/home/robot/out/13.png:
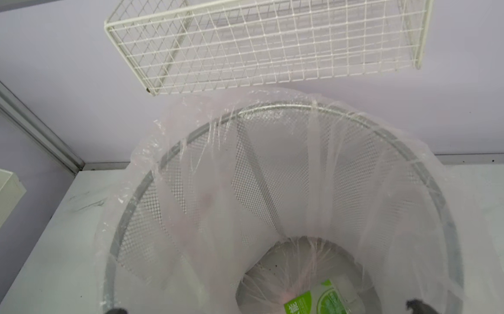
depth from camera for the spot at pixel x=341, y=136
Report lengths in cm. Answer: 30.8 centimeters.
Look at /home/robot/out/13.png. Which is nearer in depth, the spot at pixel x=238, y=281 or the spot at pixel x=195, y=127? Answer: The spot at pixel x=195, y=127.
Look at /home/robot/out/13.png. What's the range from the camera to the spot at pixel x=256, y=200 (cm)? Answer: 41.5 centimeters.
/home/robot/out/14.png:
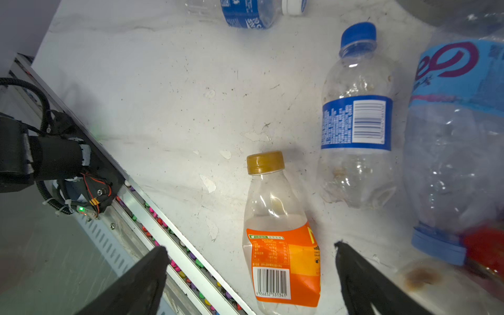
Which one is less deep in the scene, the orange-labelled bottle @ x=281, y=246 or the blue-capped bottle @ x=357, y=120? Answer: The blue-capped bottle.
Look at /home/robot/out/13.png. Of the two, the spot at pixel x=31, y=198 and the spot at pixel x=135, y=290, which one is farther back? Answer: The spot at pixel x=31, y=198.
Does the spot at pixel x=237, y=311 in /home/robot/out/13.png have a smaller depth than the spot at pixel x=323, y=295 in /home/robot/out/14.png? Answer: No.
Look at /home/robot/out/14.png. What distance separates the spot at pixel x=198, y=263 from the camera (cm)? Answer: 25.2 centimeters.
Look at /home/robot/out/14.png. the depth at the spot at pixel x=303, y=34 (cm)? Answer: 22.0 centimeters.
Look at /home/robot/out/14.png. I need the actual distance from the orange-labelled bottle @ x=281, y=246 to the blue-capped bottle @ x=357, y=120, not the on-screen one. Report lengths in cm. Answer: 13.7 centimeters.
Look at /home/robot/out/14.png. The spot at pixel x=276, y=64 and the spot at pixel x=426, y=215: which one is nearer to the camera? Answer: The spot at pixel x=426, y=215.
